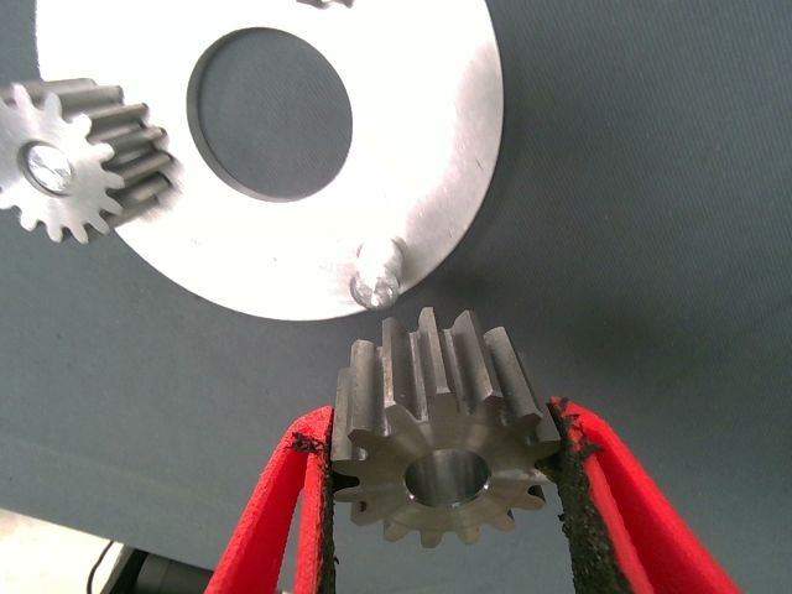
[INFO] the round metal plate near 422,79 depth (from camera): 13 cm.
